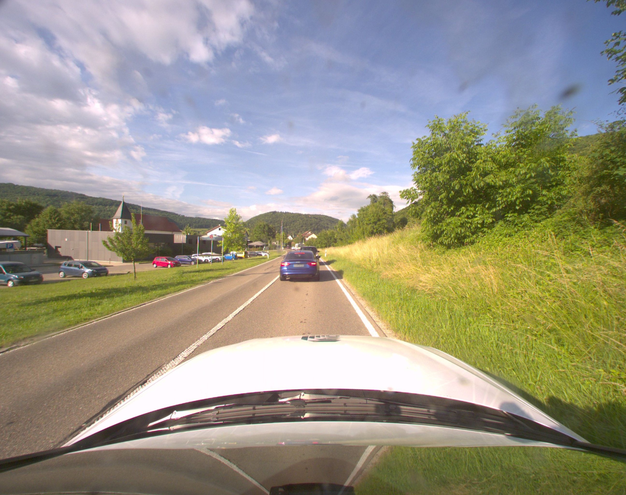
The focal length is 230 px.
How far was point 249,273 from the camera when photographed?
46.4 feet

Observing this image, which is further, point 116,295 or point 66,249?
point 66,249

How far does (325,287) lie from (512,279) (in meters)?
5.63

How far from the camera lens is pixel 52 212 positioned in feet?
171

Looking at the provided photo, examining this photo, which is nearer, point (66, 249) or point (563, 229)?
point (563, 229)

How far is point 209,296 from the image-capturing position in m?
7.48

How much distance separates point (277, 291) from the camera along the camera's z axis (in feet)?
27.4

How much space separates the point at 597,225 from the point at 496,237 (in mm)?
3090

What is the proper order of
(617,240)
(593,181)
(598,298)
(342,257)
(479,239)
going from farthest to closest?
(342,257), (479,239), (593,181), (617,240), (598,298)

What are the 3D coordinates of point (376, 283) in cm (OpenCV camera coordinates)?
(206, 129, 822)

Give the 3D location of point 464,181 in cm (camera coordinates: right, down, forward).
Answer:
(587, -252, 932)

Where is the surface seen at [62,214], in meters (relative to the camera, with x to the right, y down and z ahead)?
(-58.77, -7.24, 53.96)

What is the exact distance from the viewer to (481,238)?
9770 mm

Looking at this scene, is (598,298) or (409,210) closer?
(598,298)

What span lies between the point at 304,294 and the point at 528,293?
5440mm

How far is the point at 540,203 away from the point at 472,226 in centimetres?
224

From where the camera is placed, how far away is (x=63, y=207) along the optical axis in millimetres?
64666

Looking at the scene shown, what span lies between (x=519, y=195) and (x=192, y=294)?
1210 centimetres

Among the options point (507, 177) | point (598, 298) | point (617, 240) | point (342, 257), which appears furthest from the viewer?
point (342, 257)

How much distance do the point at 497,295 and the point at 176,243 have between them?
197ft

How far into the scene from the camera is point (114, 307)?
6276mm

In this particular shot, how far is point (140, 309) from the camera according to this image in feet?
19.5

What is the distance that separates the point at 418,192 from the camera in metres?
13.9
